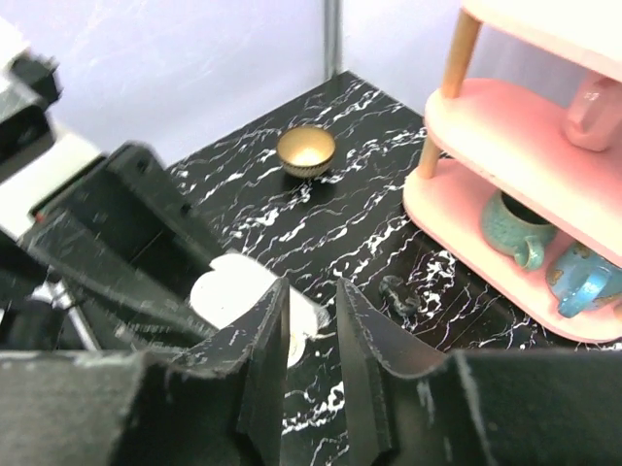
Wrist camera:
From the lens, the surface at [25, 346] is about 41.2 cm away.
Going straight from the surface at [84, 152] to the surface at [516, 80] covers 65.8 cm.
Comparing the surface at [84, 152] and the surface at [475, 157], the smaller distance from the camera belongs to the surface at [84, 152].
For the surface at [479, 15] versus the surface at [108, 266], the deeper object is the surface at [479, 15].
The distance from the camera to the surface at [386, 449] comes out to 6.2 cm.
